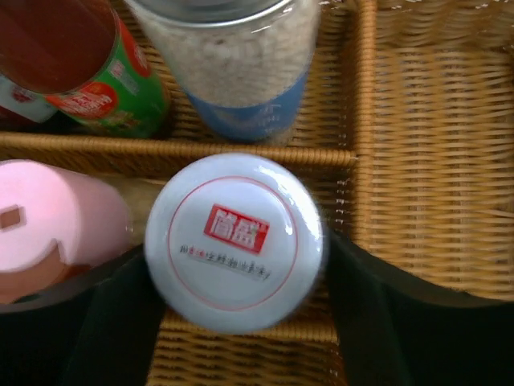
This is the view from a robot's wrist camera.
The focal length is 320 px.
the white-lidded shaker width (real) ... 2.2 inches.
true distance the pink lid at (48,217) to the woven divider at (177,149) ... 3.0 inches.
